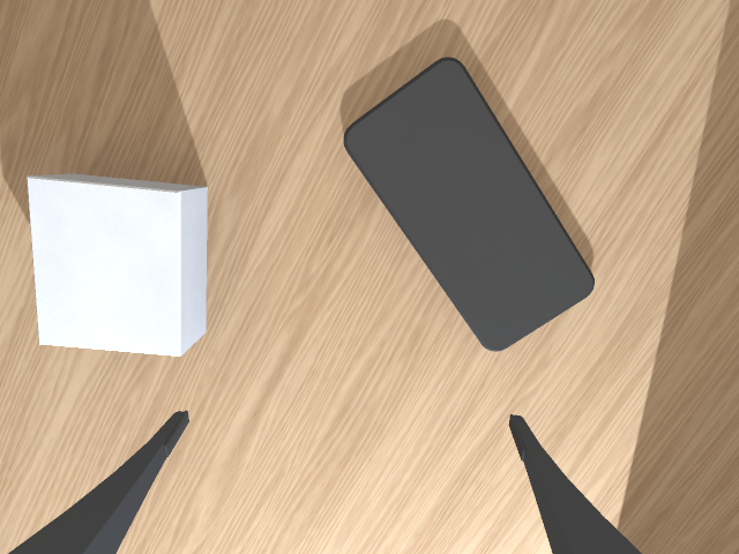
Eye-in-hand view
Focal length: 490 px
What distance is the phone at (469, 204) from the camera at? 249 millimetres from the camera.
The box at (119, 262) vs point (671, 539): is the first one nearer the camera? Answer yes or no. yes
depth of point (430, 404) The depth is 285 millimetres.
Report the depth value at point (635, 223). Approximately 256 millimetres.
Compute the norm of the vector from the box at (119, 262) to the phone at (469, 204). About 172 millimetres, straight-line.
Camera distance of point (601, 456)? 290 millimetres.
